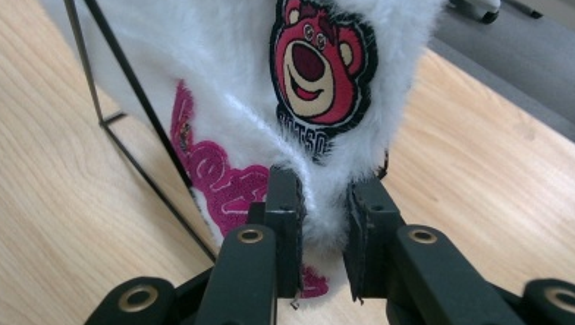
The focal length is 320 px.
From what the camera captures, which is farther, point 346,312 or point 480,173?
point 480,173

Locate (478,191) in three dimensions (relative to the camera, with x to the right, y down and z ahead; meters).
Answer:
(0.175, 0.026, 0.288)

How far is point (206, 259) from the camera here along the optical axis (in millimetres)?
223

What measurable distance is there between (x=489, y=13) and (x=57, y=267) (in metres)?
1.886

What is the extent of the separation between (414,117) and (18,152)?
1.139ft

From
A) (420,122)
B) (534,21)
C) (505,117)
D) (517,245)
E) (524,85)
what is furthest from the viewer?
(534,21)

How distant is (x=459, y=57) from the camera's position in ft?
4.444

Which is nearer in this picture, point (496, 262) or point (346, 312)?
point (346, 312)

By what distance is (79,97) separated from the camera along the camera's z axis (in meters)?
0.279

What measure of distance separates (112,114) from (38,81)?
76mm

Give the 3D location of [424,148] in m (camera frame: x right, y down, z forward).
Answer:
(0.132, -0.013, 0.305)

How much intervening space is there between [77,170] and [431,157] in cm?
30.3

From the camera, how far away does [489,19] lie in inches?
59.58

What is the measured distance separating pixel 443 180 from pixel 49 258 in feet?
1.028

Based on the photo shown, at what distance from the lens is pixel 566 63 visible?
1444 mm

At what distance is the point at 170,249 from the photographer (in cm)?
22.4

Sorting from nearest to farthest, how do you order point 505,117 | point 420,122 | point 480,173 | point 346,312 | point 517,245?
point 346,312 < point 517,245 < point 480,173 < point 420,122 < point 505,117

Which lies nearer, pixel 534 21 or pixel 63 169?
pixel 63 169

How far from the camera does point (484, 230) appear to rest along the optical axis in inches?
10.53

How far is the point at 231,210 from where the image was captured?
0.109 metres

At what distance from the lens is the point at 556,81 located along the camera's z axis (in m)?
1.364

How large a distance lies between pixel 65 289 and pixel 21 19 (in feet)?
0.909

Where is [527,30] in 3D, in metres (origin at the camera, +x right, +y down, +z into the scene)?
(1.181, -0.654, 1.548)
